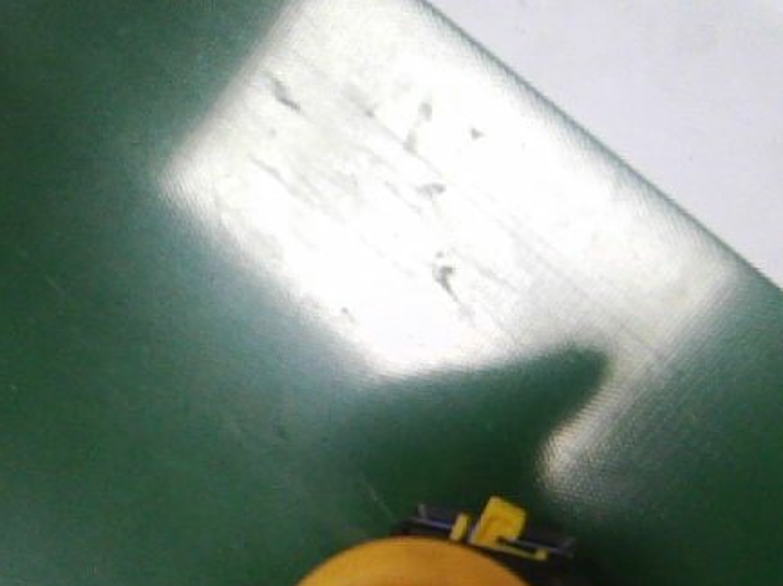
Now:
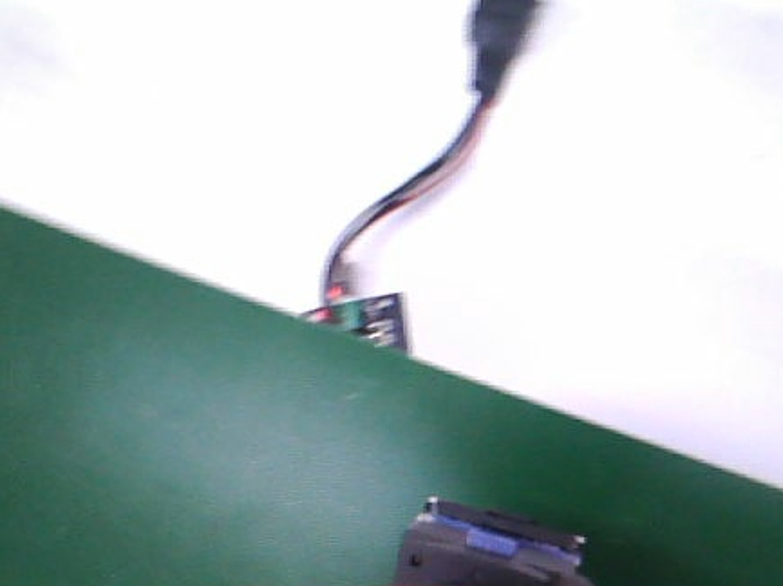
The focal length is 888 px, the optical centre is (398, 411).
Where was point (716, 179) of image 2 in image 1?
out of view
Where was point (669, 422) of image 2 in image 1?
out of view
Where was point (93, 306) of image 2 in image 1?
[757, 373]
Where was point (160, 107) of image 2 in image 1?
[761, 72]
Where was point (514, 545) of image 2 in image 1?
moved
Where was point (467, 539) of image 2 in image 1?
moved
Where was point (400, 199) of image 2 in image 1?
out of view
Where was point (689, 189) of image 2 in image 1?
out of view
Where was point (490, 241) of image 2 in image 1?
out of view
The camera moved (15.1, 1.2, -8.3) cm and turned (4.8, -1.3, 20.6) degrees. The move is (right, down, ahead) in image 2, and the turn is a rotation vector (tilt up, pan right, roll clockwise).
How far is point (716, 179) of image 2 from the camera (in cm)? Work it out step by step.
Same point in image 1: out of view, so can't triangulate
Depth by eye ~ 29.8 cm
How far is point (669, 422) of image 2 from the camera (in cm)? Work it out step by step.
Same point in image 1: out of view, so can't triangulate
Depth by eye ~ 29.4 cm
